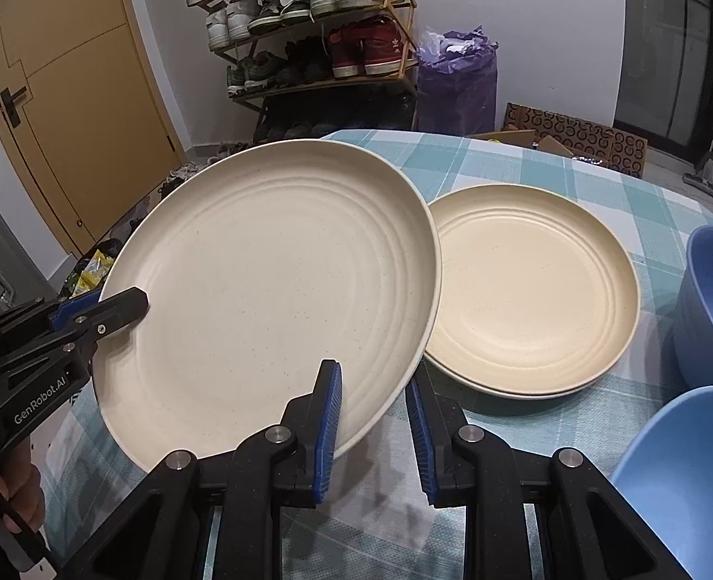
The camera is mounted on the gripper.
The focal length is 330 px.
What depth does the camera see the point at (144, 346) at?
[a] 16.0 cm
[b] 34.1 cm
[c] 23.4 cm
a
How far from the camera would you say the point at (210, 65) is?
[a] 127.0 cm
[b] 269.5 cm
a
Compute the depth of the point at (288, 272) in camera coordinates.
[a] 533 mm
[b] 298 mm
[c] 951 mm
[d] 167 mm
d
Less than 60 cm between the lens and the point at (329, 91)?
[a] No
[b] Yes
a
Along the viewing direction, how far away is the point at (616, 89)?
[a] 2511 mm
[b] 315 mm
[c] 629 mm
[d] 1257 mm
c
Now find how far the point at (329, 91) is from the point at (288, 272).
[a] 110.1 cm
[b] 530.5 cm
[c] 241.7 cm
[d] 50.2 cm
a
